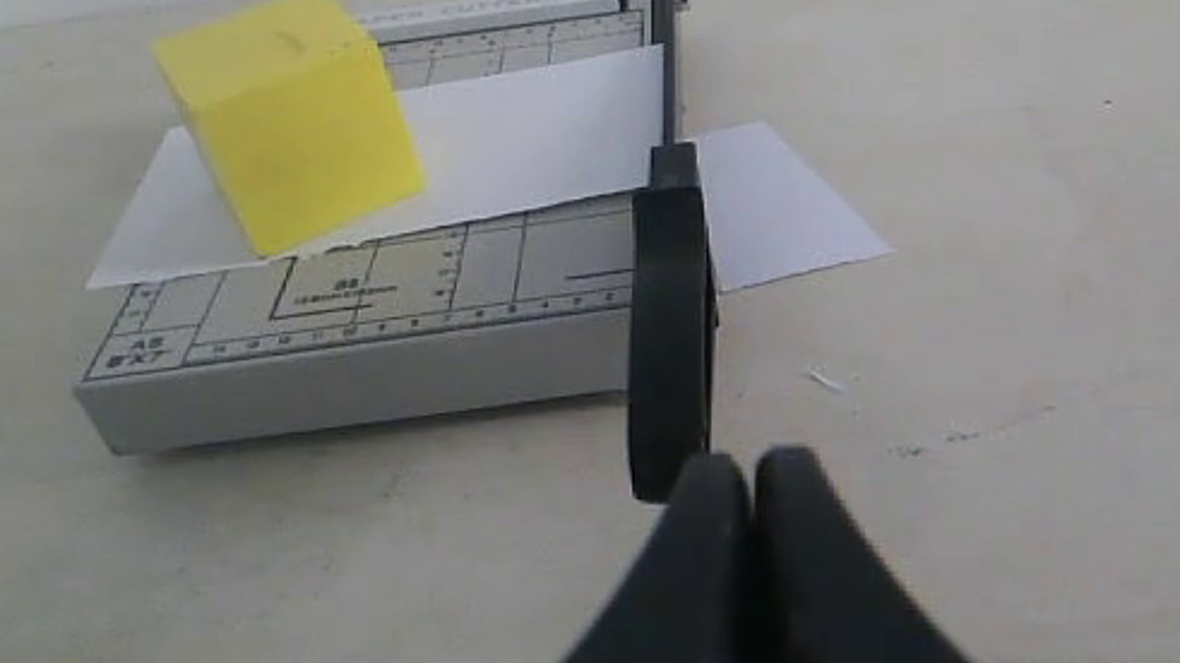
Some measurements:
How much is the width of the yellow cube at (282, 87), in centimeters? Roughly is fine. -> It measures about 6 centimeters.
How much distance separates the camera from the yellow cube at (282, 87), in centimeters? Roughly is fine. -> Somewhere near 38 centimeters.
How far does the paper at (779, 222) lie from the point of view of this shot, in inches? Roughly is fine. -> Depth: 18 inches.
